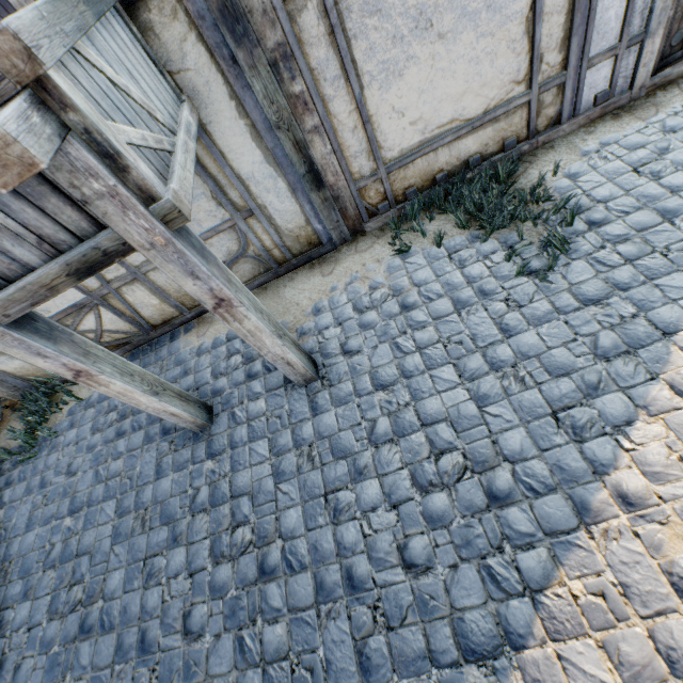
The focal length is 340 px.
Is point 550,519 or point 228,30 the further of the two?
point 228,30

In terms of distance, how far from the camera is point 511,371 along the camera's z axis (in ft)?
9.70

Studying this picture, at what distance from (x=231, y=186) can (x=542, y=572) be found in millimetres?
4363

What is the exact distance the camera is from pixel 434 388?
3.14 m

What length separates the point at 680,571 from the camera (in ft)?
6.59

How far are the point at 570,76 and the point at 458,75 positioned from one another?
1.30m

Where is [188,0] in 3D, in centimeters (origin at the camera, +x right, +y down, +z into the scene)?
(-116, -258, 259)

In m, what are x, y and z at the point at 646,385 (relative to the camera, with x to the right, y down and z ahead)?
(2.26, 0.33, 2.54)

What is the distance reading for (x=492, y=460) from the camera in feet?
8.76

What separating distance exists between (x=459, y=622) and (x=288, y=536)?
144 cm

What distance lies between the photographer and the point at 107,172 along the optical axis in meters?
1.72

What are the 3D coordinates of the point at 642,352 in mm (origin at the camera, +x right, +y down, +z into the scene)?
(2343, 87, 2654)

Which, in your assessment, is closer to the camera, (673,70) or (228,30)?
(228,30)

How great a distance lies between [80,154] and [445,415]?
2.98 metres

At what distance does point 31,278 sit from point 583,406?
389cm

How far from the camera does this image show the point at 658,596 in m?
1.99

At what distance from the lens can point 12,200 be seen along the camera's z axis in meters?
1.80

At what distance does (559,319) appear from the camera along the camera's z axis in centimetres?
303

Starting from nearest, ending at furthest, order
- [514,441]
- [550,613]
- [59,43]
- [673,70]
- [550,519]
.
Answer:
1. [59,43]
2. [550,613]
3. [550,519]
4. [514,441]
5. [673,70]

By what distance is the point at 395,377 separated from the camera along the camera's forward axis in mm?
3355

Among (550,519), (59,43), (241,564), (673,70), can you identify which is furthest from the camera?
(673,70)

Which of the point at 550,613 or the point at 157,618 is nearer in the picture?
the point at 550,613

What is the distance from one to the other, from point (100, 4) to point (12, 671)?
5679 mm
